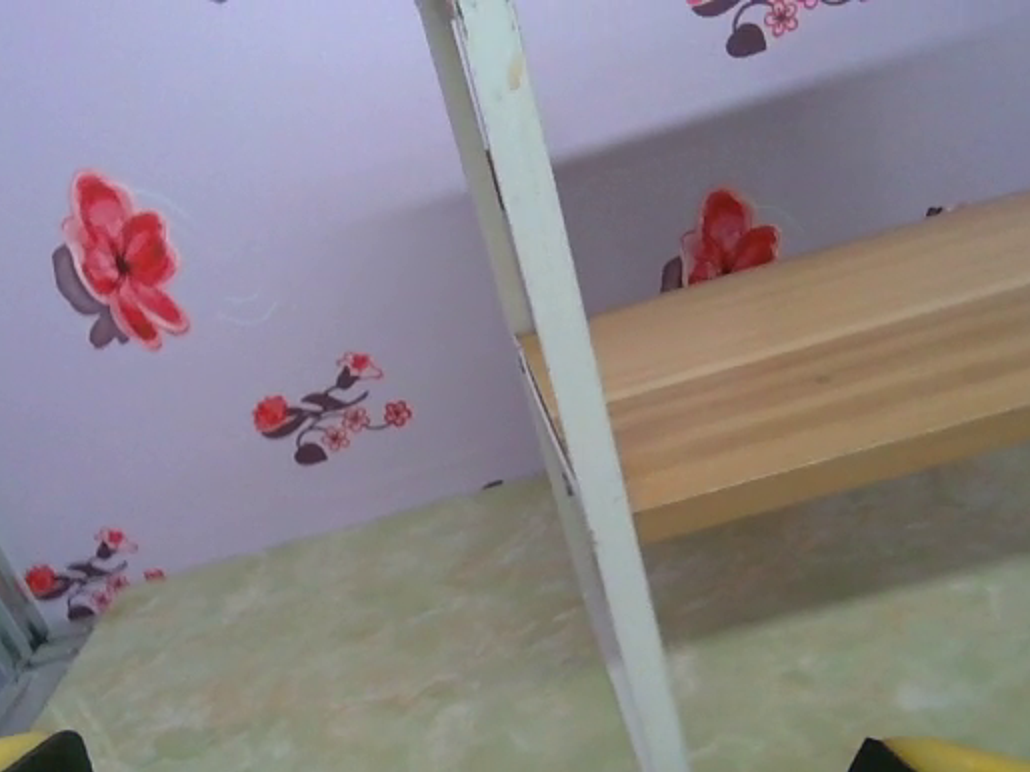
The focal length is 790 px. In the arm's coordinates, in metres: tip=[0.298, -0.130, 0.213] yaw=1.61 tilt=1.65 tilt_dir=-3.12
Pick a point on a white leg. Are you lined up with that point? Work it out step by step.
White leg: at (531, 259)
Where the gripper would land if it went straight down: below the picture
Offset right in the picture ≈ 0.021 m
Offset up in the picture ≈ 0.108 m
Picture right, in the arm's axes = (cos(yaw), sin(yaw)) = (cos(1.61), sin(1.61)) = (-0.039, 0.999)
Picture up, in the arm's axes = (-sin(yaw), cos(yaw)) = (-0.999, -0.039)
Move = offset right × picture right + offset up × picture up = 0.021 × (-0.039, 0.999) + 0.108 × (-0.999, -0.039) = (-0.109, 0.017) m
New position = tip + move = (0.298, -0.130) + (-0.109, 0.017) = (0.189, -0.113) m
Distance to move = √((-0.109)² + 0.017²) = 0.110 m
Lined up (within 0.02 m)? 0.110 ≥ 0.02, so no
